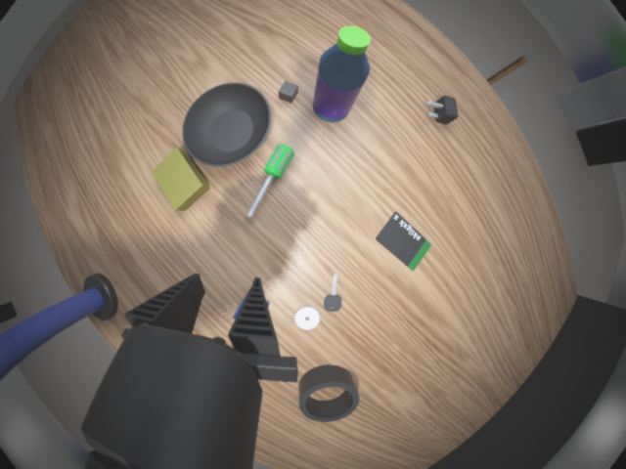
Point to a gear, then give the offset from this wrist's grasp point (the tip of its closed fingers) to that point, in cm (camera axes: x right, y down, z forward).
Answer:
[304, 314], offset (3.8, 8.7, 20.0)

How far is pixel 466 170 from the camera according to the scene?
34.3cm

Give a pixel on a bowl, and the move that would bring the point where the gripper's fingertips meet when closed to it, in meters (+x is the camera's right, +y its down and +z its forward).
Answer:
(226, 124), offset (-0.079, -0.194, 0.178)

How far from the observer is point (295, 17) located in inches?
11.94

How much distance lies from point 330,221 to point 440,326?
0.914ft

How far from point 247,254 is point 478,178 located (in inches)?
16.40

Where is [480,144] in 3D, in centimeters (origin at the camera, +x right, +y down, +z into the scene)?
(31.7, -17.1, 34.3)

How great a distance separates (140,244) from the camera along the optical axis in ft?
1.028

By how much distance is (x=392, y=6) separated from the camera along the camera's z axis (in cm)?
31.2

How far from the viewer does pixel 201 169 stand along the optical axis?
12.37 inches

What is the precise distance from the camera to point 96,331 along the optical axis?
3.511ft

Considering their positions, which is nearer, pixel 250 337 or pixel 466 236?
pixel 250 337

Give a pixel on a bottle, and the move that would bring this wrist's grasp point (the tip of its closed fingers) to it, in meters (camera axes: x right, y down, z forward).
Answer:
(341,74), offset (0.079, -0.194, 0.072)

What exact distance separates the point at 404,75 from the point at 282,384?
1.894ft

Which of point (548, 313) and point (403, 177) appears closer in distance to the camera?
point (403, 177)

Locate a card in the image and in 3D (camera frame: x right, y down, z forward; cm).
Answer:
(403,241), at (13.8, 1.1, 34.2)

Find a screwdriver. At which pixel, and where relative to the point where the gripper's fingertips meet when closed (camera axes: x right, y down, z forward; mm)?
(273,170), offset (-2, -113, 166)

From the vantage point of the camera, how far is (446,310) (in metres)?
0.358

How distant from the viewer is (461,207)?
0.347m

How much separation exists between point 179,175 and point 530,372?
99.9cm

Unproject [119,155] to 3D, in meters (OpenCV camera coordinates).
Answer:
(-0.340, -0.138, 0.299)

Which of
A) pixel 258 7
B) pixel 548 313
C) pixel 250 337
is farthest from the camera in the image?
pixel 548 313

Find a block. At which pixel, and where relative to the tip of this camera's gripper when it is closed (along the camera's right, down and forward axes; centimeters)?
(180, 180), offset (-13.2, -10.4, 15.2)
